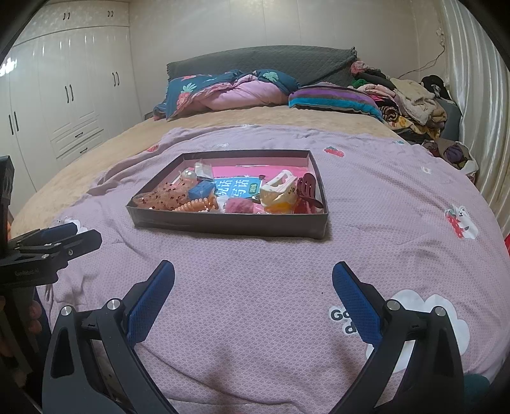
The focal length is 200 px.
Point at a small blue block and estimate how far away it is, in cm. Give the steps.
Pixel: (200, 189)
Opposite edges: (189, 199), (213, 182)
Apparent size = √((213 - 189)² + (199 - 182)²) = 29 px
Real size ≈ 5.0 cm
Distance from the camera = focal length × real size / apparent size = 200 × 5.0 / 29 = 34.5 cm
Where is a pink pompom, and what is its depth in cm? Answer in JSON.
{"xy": [239, 205], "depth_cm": 25.9}
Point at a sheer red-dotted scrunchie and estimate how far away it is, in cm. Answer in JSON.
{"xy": [169, 194], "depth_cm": 30.7}
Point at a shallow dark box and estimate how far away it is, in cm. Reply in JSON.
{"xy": [229, 226], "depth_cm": 25.0}
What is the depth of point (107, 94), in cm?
166.6
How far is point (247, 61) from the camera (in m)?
1.657
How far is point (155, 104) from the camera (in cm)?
225.3
